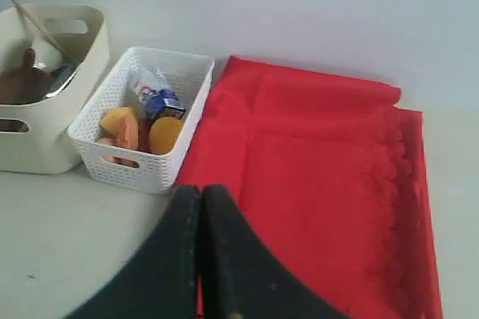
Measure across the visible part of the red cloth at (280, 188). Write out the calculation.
Real size ≈ 30.9 cm
Opposite edges: (181, 171), (429, 215)
Size in pixels = √((429 - 181)² + (215 - 171)²) = 252 px
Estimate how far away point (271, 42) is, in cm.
69.5
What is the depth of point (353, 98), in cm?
68.3
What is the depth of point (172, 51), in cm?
71.2
